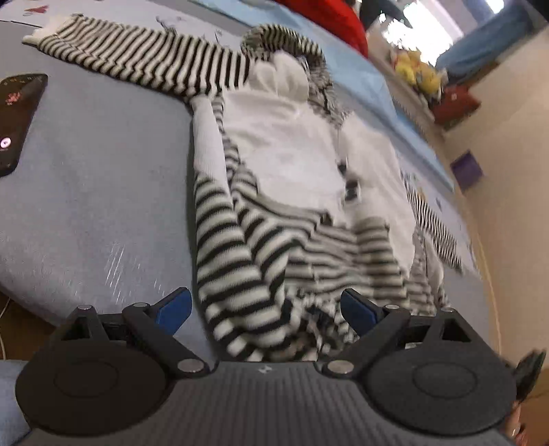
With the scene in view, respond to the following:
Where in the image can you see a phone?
[17, 116]

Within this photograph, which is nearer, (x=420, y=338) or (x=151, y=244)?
(x=420, y=338)

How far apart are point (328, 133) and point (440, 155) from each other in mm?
1251

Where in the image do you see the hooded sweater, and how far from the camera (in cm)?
(281, 154), 31.3 cm

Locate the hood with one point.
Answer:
[284, 45]

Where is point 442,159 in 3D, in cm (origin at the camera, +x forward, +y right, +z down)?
(119.6, 101.3, -40.8)

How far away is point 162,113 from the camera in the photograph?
25.4 centimetres

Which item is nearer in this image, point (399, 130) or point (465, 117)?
point (399, 130)

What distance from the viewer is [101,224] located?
170 millimetres

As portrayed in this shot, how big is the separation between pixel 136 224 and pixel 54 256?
0.07 meters

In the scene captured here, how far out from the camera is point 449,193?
0.97m

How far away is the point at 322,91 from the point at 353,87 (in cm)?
38.4

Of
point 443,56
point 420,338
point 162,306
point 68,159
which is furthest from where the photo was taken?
point 443,56

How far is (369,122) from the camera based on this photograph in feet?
2.23

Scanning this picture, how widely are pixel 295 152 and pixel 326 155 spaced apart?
0.07 meters

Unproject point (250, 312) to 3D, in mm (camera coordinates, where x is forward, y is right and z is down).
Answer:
(174, -13, 59)

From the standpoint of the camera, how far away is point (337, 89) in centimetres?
67.6

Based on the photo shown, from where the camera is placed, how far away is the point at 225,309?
0.18 m

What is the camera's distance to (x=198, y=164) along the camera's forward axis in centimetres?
23.4

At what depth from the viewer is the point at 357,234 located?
32.2 cm
